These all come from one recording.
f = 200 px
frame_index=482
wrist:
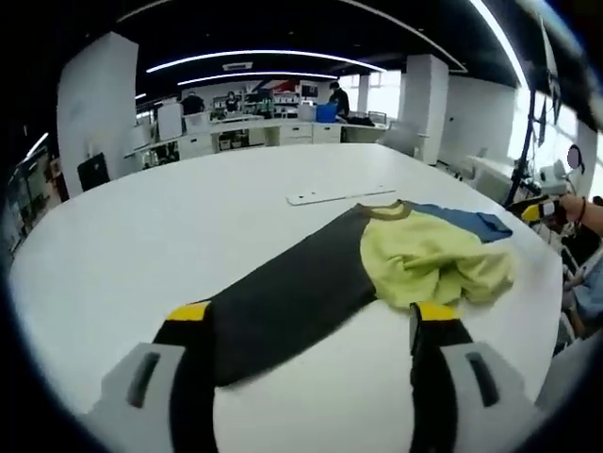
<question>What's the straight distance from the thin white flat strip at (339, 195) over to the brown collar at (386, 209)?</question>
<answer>Around 11.5 cm.</answer>
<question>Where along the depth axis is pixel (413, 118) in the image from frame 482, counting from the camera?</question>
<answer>Around 352.5 cm.</answer>
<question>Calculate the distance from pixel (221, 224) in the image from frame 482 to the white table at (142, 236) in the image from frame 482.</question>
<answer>Around 18.4 cm.</answer>
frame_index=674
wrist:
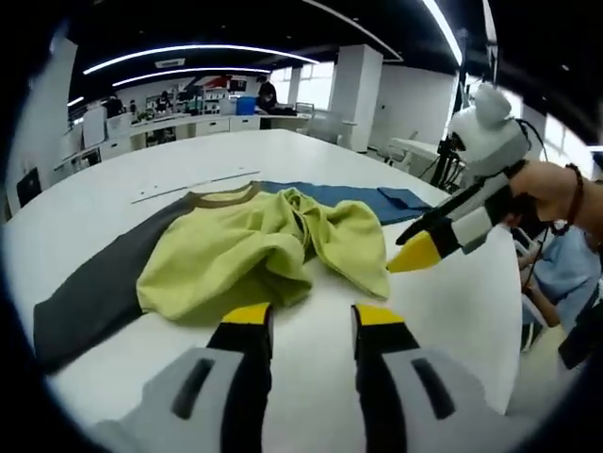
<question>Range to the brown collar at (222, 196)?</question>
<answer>Around 28.6 cm.</answer>
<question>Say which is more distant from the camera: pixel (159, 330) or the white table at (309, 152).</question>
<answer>The white table at (309, 152).</answer>
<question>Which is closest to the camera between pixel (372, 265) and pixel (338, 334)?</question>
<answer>Pixel (338, 334).</answer>
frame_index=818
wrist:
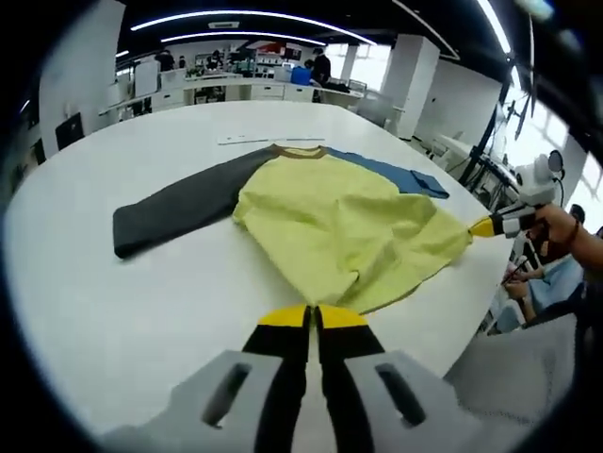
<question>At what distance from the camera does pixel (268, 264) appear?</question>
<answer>Around 21.1 cm.</answer>
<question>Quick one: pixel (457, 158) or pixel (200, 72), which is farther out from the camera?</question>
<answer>Pixel (200, 72).</answer>
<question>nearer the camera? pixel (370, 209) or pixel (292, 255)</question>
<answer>Pixel (292, 255).</answer>
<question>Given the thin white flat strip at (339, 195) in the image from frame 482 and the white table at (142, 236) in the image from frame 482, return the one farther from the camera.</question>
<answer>The thin white flat strip.</answer>
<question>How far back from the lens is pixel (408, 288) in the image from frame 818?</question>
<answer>Around 21.2 cm.</answer>
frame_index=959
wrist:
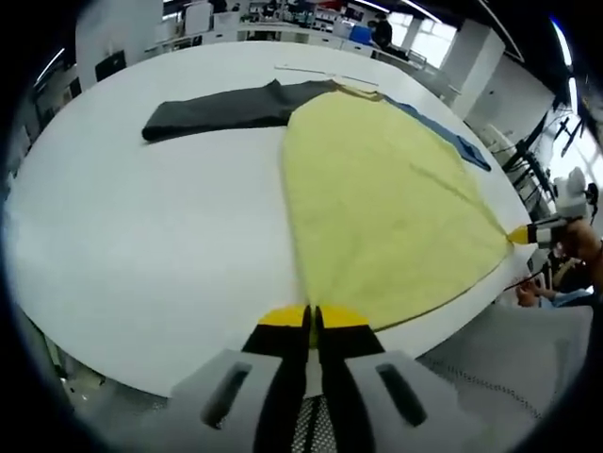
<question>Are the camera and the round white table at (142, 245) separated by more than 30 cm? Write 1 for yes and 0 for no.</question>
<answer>0</answer>
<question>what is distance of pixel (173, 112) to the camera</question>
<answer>Around 20.7 cm.</answer>
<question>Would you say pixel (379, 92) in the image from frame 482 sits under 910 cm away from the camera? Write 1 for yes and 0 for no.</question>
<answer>1</answer>
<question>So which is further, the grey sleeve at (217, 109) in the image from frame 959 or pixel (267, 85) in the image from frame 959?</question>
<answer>Pixel (267, 85) in the image from frame 959.</answer>
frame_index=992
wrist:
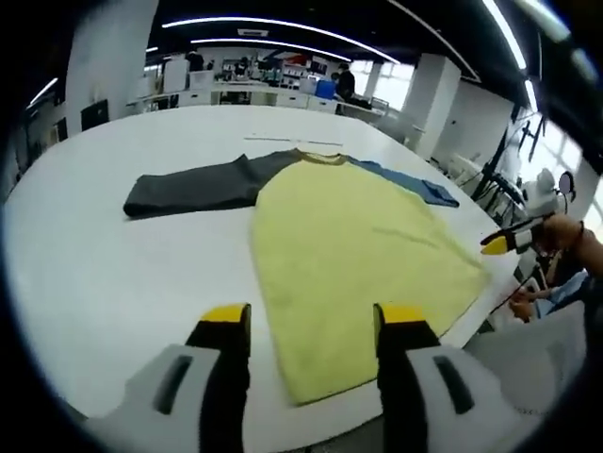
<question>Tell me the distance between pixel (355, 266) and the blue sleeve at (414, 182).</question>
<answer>Around 38.1 cm.</answer>
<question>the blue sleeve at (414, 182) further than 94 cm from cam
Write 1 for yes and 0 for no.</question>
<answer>0</answer>
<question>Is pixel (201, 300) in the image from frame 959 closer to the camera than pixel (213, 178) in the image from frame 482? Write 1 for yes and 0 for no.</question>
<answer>1</answer>
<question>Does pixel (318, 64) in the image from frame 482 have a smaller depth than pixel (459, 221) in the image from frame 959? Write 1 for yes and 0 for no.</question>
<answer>0</answer>
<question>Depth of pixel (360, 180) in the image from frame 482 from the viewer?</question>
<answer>Around 54.6 cm.</answer>
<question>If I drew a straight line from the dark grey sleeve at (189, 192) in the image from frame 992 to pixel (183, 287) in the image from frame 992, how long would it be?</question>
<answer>Around 15.6 cm.</answer>
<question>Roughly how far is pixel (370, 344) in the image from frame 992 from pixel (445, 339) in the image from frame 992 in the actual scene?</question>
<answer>Around 10.1 cm.</answer>
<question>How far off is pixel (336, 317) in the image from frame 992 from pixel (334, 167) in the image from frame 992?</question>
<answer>Around 31.1 cm.</answer>
